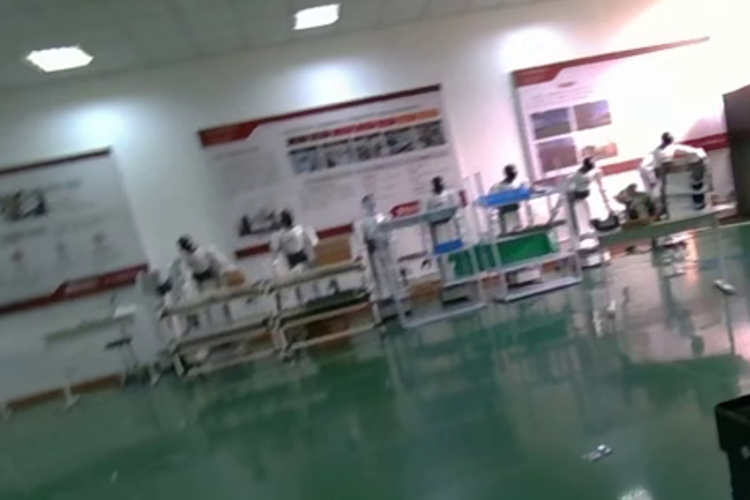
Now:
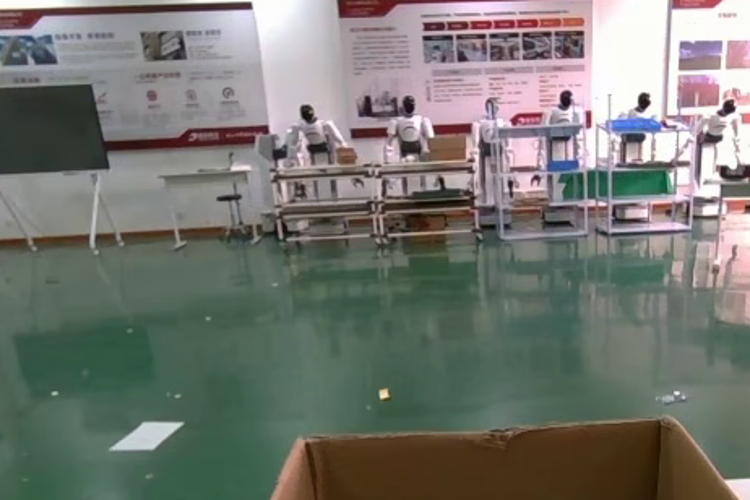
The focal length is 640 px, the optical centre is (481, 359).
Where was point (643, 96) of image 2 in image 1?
[508, 168]
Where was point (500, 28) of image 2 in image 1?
[362, 131]
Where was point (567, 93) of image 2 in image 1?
[437, 178]
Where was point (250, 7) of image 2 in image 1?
[109, 153]
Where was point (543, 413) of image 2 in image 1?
[478, 496]
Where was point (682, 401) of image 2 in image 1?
[608, 455]
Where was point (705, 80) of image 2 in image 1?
[561, 144]
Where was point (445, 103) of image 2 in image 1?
[322, 208]
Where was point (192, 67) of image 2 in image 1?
[56, 220]
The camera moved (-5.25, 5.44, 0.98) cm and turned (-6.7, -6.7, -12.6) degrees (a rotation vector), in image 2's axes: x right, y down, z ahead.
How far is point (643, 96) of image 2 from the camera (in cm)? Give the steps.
In image 1: (508, 168)
Lens distortion: small
Corrected for the turn = (508, 168) rotated by (6.7, 6.7, 12.6) degrees = (638, 100)
Shift in x = 638 - 643 = -5 px, too small to triangulate
Depth ~ 636.1 cm
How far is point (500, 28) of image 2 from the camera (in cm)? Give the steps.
In image 1: (362, 131)
Lens distortion: small
Corrected for the turn = (362, 131) rotated by (6.7, 6.7, 12.6) degrees = (496, 33)
Shift in y = 33 - 28 = 5 px, too small to triangulate
Depth ~ 619.4 cm
